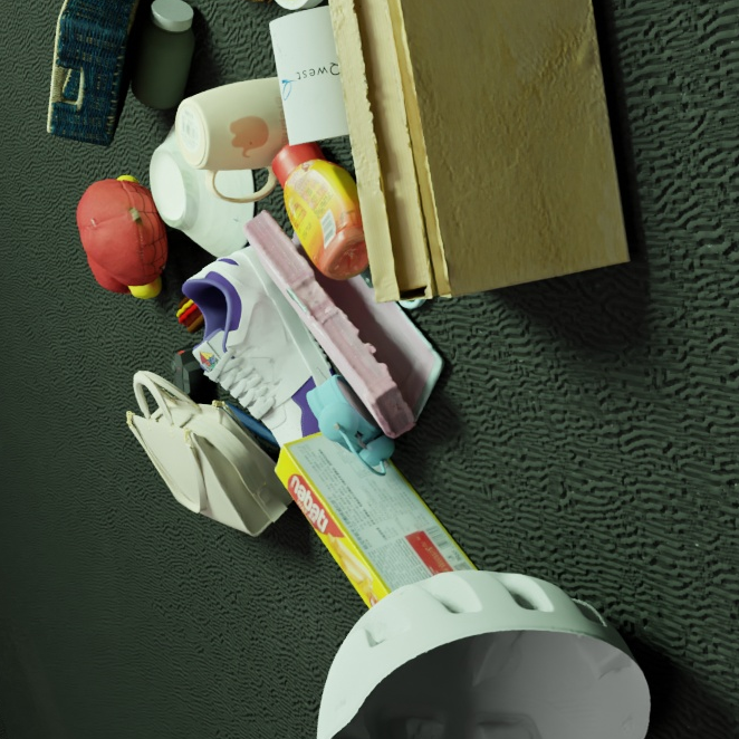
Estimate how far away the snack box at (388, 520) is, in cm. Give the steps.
Opposite edges: (314, 434), (416, 582)
True span parallel to the image plane ≈ 16.3 cm
Span in the image = sqrt((416 - 314)^2 + (582 - 434)^2) = 180 px
Focal length ≈ 1020 px
Distance = focal length * true span / span in the image = 1020 * 16.3 / 180 = 92.4 cm
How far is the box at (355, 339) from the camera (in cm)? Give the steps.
Opposite edges: (257, 214), (414, 424)
True span parallel to the image plane ≈ 23.8 cm
Span in the image = sqrt((414 - 257)^2 + (424 - 214)^2) = 262 px
Distance = focal length * true span / span in the image = 1020 * 23.8 / 262 = 92.7 cm
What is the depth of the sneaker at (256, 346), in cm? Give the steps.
Opposite edges: (203, 268), (314, 434)
True span parallel to the image plane ≈ 19.9 cm
Span in the image = sqrt((314 - 203)^2 + (434 - 268)^2) = 200 px
Distance = focal length * true span / span in the image = 1020 * 19.9 / 200 = 101.5 cm
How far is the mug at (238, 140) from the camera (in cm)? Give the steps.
Opposite edges: (237, 82), (237, 203)
True span parallel to the image plane ≈ 11.3 cm
Span in the image = 203 - 82 = 121 px
Distance = focal length * true span / span in the image = 1020 * 11.3 / 121 = 95.3 cm
